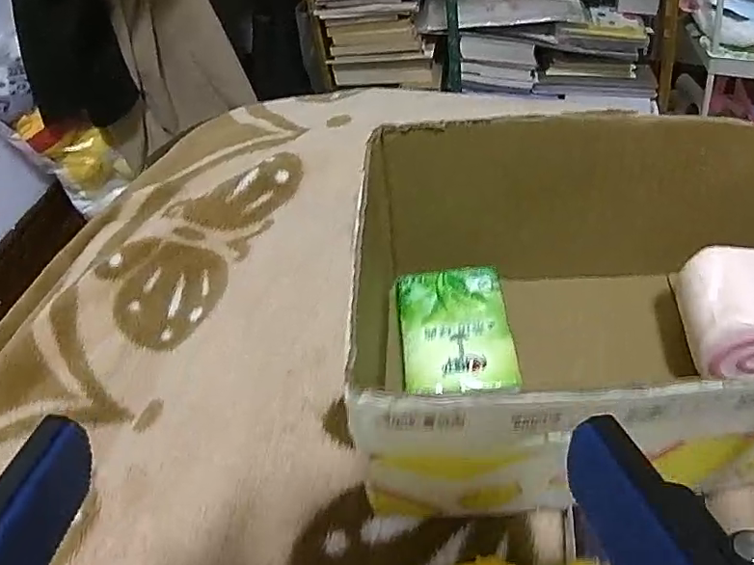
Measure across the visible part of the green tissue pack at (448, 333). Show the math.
Actual size ~ 5.3 cm
Edges: (399, 338), (509, 327)
Size in the image = sqrt((509 - 399)**2 + (338 - 327)**2) = 111 px
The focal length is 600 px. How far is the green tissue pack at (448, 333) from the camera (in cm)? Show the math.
Distance from the camera = focal length * actual size / size in the image = 600 * 5.3 / 111 = 28.6 cm
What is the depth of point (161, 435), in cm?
30.6
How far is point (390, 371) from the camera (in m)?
0.27
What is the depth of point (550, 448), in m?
0.19
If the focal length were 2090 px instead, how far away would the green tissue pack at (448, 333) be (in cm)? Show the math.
Distance from the camera = focal length * actual size / size in the image = 2090 * 5.3 / 111 = 99.8 cm
